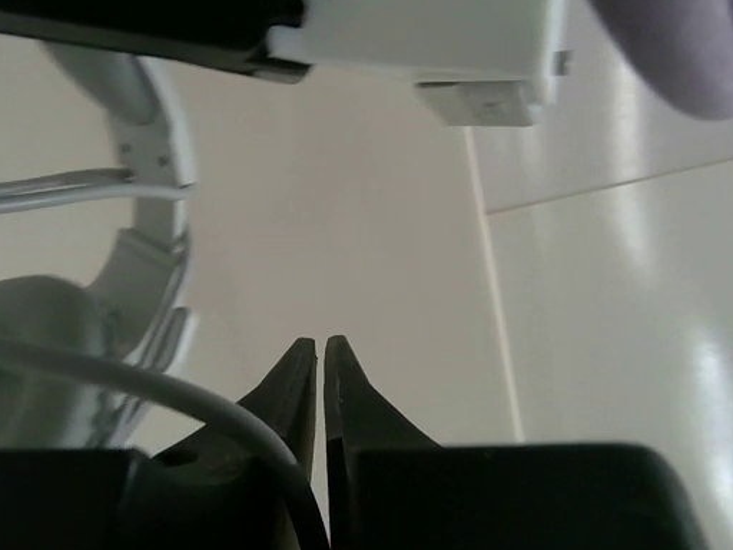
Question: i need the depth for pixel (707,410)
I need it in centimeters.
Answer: 63.5 cm

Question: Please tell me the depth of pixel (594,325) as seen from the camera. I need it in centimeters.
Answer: 59.5 cm

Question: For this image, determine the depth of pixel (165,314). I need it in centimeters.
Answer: 21.9 cm

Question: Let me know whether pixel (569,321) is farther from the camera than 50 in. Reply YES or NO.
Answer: NO

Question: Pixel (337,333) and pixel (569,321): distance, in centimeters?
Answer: 23.9 cm

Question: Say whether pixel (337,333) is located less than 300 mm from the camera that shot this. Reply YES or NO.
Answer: NO

